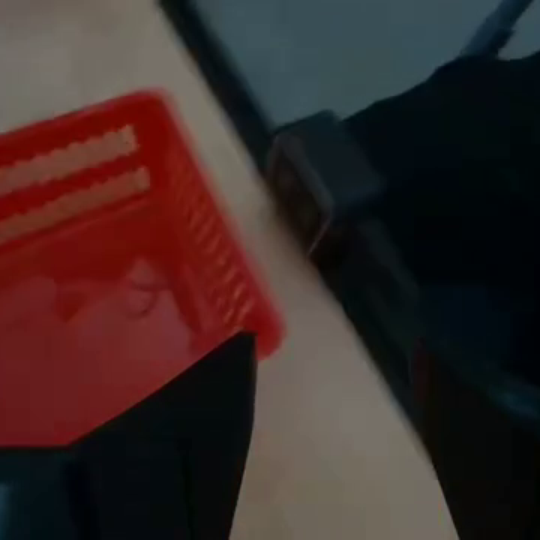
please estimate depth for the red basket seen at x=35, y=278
Around 21.4 cm.

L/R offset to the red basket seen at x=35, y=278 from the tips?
It comes to 12.6 cm to the left.

